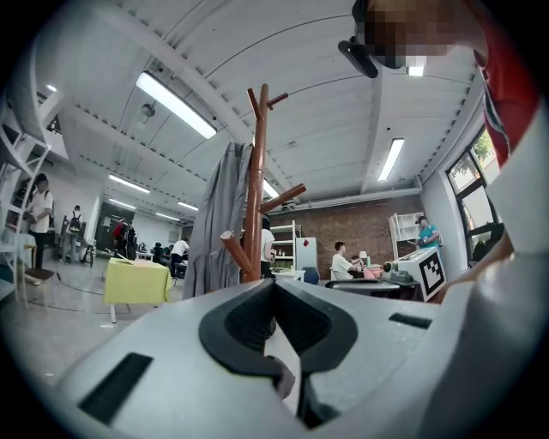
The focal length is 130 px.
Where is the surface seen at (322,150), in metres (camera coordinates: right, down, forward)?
(0.925, -1.230, 2.172)

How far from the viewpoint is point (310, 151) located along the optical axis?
7.308ft

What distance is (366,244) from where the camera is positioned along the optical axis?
3.02 metres

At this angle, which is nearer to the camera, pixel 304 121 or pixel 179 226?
pixel 304 121

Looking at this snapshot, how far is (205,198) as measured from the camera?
0.937 ft

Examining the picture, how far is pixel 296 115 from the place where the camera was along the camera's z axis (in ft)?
5.05

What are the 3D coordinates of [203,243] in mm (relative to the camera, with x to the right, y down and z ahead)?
(-145, 58, 247)

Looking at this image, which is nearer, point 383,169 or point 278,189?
point 383,169

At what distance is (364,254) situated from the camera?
8.926 ft

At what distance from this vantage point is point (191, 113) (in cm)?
110.2

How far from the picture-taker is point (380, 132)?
1406 mm

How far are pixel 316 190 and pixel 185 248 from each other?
4.86 m

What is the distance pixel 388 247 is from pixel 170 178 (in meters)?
6.15

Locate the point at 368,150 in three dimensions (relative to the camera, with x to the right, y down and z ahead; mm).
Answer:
(1821, -1263, 1988)

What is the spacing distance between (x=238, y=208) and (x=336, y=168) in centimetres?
302.4

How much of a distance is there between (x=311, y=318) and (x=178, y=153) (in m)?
3.11

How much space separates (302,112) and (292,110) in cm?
15.1

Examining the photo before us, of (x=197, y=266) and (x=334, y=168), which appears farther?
(x=334, y=168)

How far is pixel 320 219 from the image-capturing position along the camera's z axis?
3789 mm

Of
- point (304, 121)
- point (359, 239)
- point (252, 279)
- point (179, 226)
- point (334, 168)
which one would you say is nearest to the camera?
point (252, 279)

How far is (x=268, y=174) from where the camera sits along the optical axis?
2.91 metres

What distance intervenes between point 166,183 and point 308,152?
12.619 ft

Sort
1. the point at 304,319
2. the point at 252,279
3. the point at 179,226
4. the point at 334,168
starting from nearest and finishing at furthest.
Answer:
the point at 304,319
the point at 252,279
the point at 334,168
the point at 179,226
